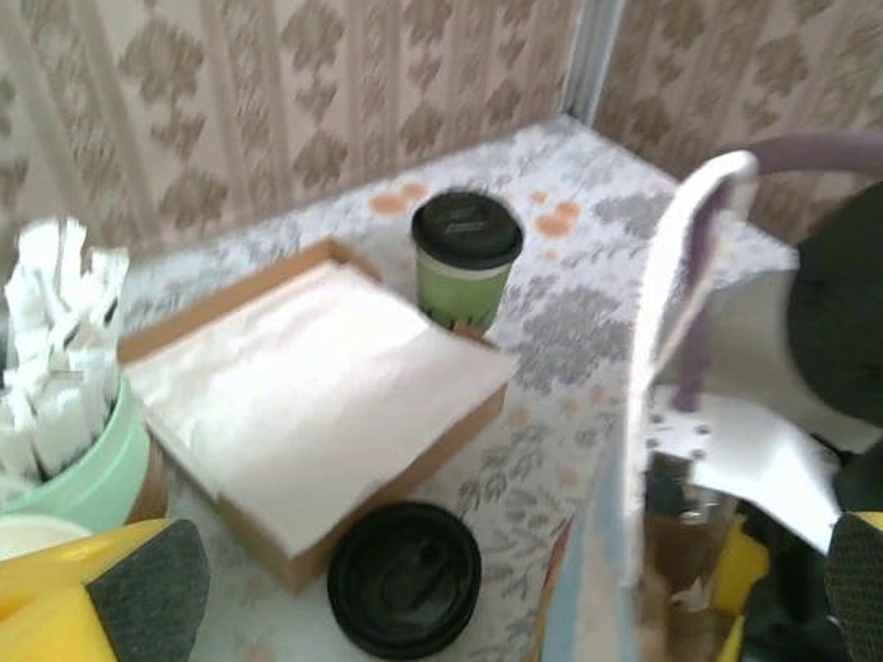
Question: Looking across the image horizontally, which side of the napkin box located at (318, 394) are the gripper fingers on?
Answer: right

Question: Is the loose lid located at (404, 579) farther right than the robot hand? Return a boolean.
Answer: false

